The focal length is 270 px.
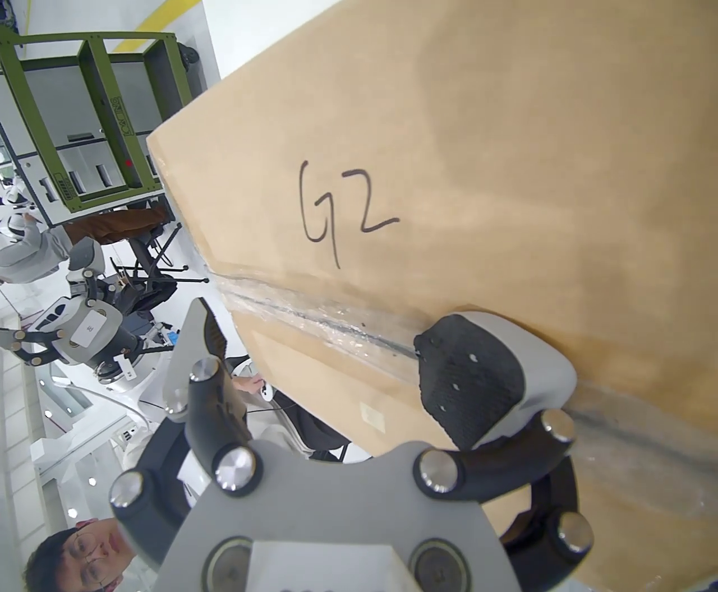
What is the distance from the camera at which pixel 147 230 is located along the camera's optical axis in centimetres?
241.8

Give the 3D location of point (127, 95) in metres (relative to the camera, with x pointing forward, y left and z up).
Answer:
(1.270, 1.106, 0.983)

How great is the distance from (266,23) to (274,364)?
0.329 m

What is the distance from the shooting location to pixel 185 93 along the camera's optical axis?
1.243m

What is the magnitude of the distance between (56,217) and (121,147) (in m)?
0.552

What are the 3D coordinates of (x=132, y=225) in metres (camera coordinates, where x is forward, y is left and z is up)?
(2.256, 1.839, 0.548)

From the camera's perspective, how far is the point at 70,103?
117.0 cm

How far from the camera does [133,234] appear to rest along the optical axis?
7.573 ft

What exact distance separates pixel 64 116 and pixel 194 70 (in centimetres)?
66.5

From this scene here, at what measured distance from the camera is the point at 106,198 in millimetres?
1233

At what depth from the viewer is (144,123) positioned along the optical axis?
136.7 centimetres

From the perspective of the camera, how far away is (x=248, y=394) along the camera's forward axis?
941mm

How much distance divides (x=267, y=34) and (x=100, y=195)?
1.556 m

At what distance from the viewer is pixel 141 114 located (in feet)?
4.400

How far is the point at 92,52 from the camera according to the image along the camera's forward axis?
948 millimetres

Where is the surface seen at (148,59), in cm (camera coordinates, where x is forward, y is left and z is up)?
(123.5, 98.1, 114.9)

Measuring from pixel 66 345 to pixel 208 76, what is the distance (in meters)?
1.524
